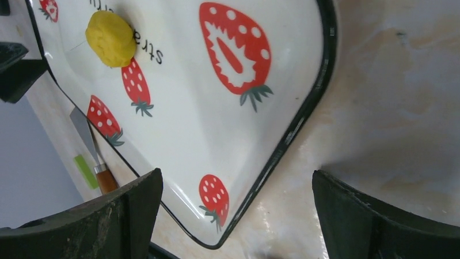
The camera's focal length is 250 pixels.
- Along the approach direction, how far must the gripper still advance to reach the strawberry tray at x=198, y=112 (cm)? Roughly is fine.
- 6 centimetres
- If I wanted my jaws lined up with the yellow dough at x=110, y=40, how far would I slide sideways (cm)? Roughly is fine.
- 10 centimetres left
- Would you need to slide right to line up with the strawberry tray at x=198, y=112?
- nope
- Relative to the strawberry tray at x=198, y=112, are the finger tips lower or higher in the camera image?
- lower
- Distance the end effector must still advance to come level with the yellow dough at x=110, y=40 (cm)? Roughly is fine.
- 10 centimetres
